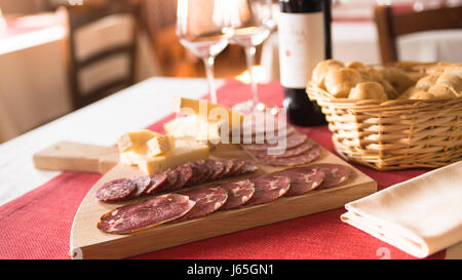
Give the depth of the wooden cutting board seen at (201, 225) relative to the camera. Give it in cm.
~62.3 cm

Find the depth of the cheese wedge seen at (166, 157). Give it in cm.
~71.8 cm

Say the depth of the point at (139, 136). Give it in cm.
~73.5 cm

